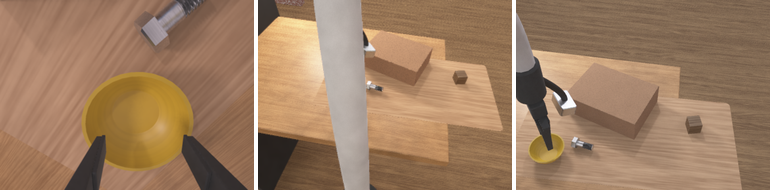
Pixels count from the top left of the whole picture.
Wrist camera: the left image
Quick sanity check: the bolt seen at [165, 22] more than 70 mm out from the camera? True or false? true
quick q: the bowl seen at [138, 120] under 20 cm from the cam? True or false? true
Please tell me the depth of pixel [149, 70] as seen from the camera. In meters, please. 0.132 m
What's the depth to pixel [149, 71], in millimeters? 133 mm
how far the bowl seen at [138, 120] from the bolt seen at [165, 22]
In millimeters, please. 84 mm
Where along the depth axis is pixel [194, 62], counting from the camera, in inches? 5.1 in
